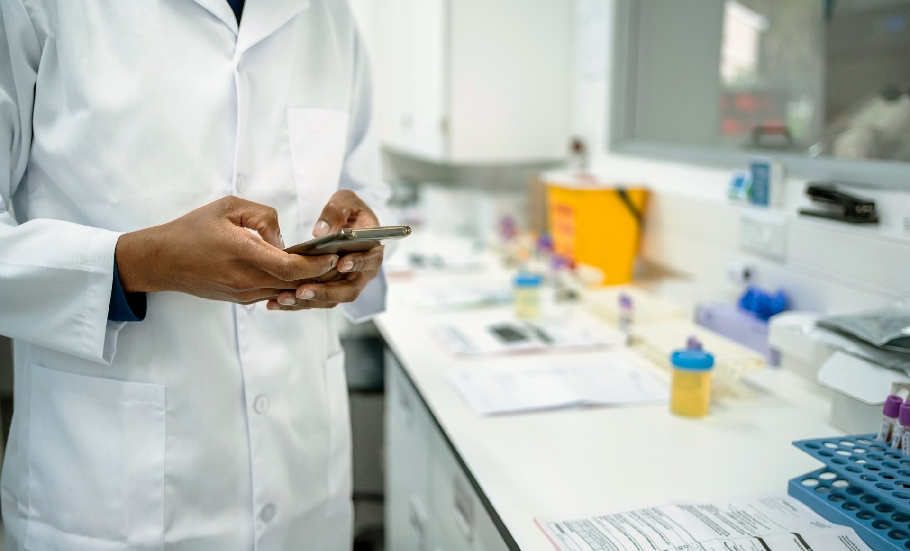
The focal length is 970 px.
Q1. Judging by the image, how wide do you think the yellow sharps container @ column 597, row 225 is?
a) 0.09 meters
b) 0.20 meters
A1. b

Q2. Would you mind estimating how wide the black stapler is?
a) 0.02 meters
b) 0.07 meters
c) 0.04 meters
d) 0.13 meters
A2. c

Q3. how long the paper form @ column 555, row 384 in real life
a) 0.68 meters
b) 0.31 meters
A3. b

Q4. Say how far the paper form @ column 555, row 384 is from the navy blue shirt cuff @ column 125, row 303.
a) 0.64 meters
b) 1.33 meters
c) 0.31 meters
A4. a

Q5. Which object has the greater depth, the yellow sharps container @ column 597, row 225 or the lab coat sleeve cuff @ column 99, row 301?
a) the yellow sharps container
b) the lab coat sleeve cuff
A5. a

